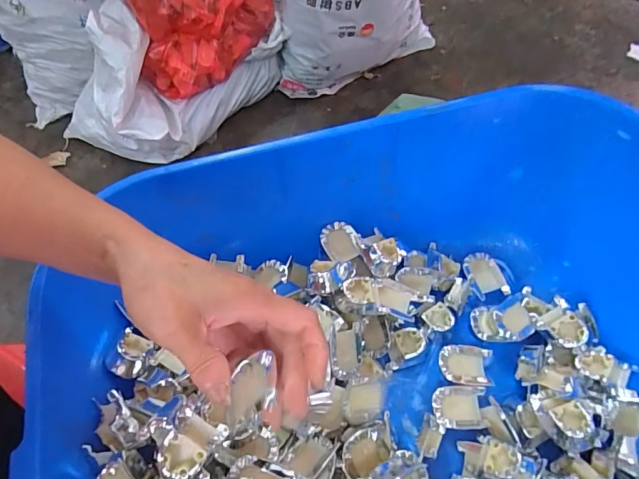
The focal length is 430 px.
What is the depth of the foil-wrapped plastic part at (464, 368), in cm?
45.6
